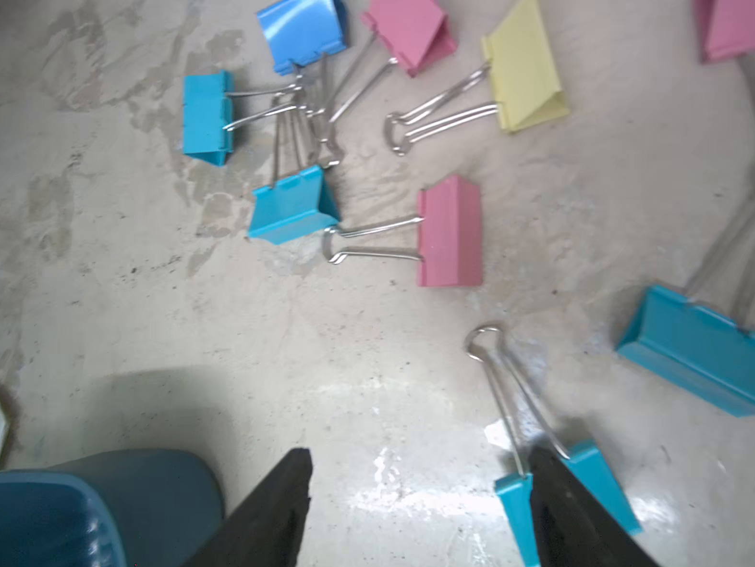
Fill the blank with right or left so the sentence is correct for the camera view: 'The gripper is not to the ___ of the pale yellow folding binder clip at pixel 529,101.' right
Would the pink clip at pixel 741,27 have to shift right in the image to move horizontally toward the pale yellow folding binder clip at pixel 529,101? no
Measuring the gap starting at the gripper and ending at the pink clip at pixel 741,27, which direction would the ruler point, from the camera's view, left or right? right
